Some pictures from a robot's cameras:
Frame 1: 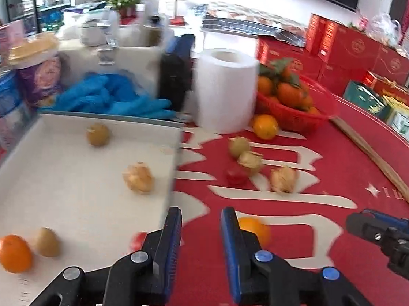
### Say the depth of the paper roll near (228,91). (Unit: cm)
26.2

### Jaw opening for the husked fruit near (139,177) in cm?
2.7

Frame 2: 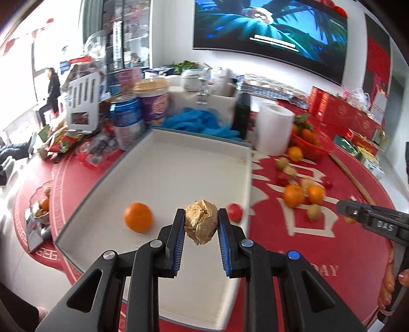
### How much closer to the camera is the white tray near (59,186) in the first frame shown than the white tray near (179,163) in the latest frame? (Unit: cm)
6.7

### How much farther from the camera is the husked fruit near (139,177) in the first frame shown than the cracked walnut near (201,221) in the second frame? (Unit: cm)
10.7

